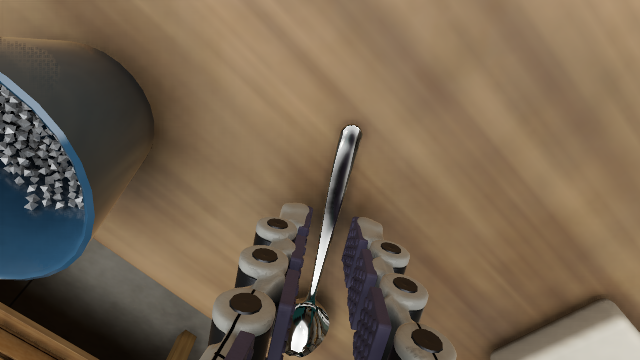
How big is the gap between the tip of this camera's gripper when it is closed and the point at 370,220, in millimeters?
25

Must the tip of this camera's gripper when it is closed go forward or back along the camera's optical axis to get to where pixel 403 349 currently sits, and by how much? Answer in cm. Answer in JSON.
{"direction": "back", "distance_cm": 6.0}

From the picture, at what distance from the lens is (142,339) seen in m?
1.58

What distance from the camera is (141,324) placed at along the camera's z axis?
1.54 meters

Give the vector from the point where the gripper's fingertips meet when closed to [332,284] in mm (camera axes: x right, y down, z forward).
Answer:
(4, 26, 50)

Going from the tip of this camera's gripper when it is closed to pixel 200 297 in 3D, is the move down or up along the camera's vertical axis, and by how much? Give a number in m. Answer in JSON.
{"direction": "down", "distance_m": 0.037}

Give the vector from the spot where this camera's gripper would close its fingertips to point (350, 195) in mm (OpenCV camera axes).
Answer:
(11, -22, 24)

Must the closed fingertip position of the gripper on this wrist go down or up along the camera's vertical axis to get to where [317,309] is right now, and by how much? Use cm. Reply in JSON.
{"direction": "down", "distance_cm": 4.1}

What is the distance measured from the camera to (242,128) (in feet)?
0.52

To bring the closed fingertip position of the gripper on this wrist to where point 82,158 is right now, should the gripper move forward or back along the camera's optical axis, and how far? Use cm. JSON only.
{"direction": "back", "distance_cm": 4.4}

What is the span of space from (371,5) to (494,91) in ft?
0.19

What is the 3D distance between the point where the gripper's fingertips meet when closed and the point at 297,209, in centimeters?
2.2

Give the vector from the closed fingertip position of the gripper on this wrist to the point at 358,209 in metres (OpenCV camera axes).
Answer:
(0.015, -0.016, 0.027)

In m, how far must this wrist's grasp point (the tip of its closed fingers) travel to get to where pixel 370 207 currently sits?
0.04

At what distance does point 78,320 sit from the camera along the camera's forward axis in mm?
1552

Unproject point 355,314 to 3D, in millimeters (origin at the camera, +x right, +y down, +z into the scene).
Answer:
(12, 44, 121)

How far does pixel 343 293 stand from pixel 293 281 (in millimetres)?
103

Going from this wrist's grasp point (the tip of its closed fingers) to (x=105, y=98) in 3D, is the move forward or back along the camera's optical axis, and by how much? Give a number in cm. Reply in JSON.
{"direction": "back", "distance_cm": 2.2}

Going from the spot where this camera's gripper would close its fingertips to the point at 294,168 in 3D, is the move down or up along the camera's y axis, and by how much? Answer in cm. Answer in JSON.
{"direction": "up", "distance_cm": 3.5}

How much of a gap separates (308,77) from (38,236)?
11.9cm
